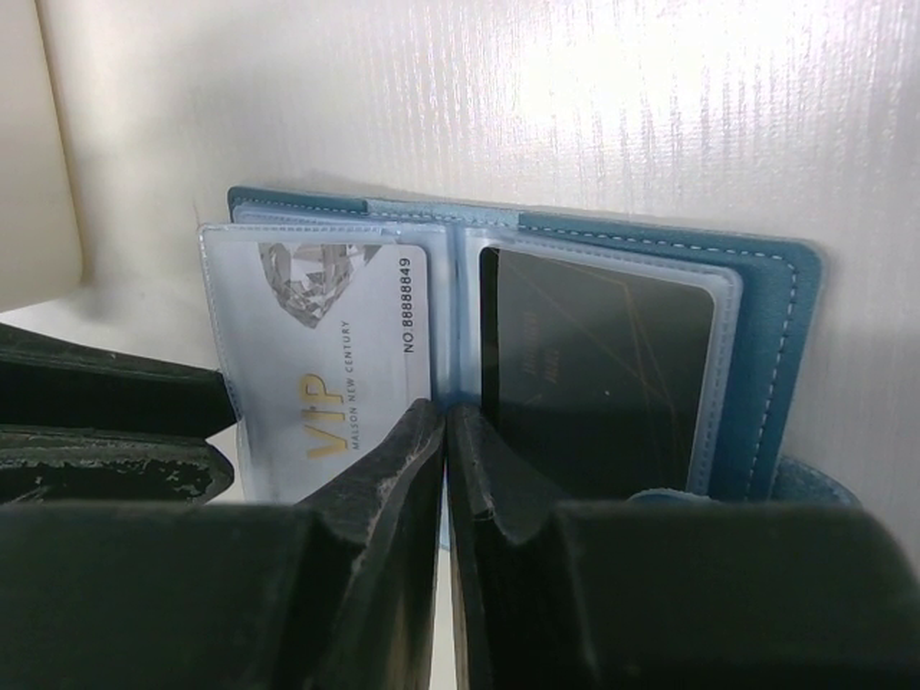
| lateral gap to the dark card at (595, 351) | Right: 3.0 cm |
